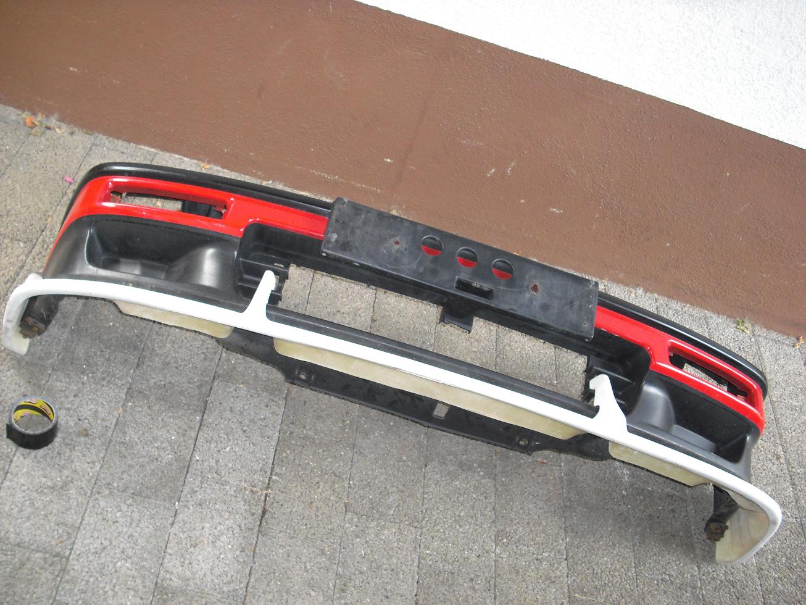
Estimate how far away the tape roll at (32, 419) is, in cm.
168.1
